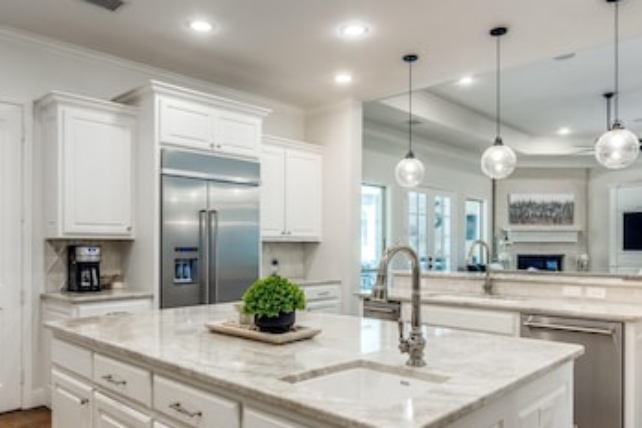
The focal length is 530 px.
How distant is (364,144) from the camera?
7.21m

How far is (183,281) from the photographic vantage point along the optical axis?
14.0ft

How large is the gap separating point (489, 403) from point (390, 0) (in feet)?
9.26

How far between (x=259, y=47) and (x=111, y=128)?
1.35 m

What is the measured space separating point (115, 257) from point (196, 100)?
1.49 meters

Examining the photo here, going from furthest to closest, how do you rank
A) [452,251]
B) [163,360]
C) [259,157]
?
[452,251] → [259,157] → [163,360]

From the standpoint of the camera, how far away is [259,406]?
1451mm

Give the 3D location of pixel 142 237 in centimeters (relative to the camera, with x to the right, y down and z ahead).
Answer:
(-145, 20, 423)

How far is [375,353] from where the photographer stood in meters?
1.92

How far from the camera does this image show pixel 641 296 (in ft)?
11.4

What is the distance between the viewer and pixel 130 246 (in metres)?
4.43

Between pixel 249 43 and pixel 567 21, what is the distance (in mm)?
2329

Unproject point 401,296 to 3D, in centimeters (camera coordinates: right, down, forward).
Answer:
(66, 69, 434)

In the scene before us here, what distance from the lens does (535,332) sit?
3.22 m

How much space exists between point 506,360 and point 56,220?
11.1 feet

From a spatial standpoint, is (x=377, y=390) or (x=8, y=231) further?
(x=8, y=231)

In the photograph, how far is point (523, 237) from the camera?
9.99m

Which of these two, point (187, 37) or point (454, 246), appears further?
point (454, 246)

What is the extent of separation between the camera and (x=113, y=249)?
4.42 m

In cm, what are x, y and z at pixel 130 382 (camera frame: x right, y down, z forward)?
(-72, 64, 193)

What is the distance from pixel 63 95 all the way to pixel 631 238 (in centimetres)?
946

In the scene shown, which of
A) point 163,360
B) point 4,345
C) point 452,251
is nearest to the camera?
point 163,360

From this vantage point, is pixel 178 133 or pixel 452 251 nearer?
pixel 178 133
